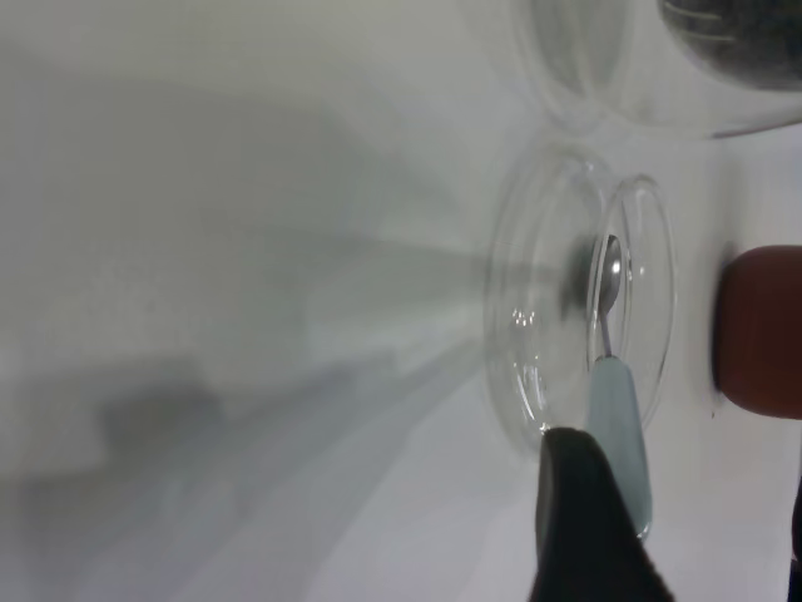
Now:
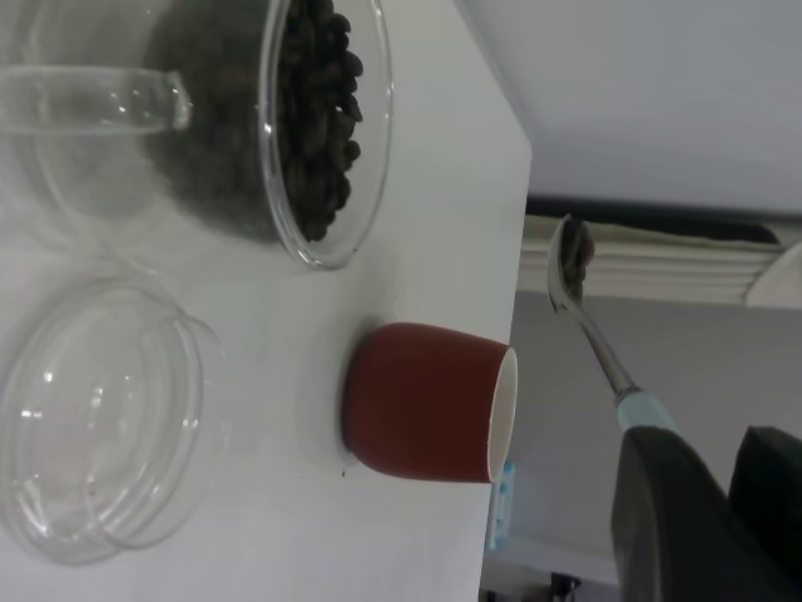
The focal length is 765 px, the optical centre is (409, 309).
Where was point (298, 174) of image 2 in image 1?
out of view
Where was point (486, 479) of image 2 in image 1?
out of view
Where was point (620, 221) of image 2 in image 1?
out of view
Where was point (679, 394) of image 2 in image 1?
out of view
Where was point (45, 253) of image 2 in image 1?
[546, 115]
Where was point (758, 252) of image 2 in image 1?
out of view
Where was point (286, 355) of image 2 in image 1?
[680, 269]
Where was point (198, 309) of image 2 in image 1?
[630, 201]
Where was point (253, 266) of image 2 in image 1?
[662, 163]
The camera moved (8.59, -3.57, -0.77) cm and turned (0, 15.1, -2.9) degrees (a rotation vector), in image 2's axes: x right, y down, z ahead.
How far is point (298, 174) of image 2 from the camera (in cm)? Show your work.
Same point in image 1: out of view, so can't triangulate
Depth by eye ≈ 19.9 cm
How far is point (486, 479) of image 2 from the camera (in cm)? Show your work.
Same point in image 1: out of view, so can't triangulate
Depth by eye ≈ 42.6 cm
